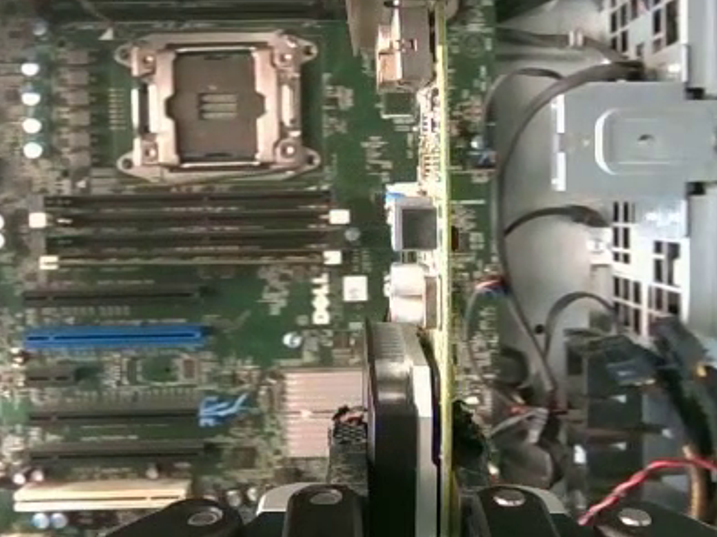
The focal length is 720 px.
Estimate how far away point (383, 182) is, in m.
0.370
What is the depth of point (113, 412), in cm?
36.9
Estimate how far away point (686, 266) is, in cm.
29.8
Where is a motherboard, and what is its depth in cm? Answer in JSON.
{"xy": [179, 193], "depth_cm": 36.4}
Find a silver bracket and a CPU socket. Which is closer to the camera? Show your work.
Silver bracket: at (632, 139), depth ≈ 29.3 cm
CPU socket: at (215, 93), depth ≈ 36.4 cm
Depths: 29.3 < 36.4
Answer: silver bracket
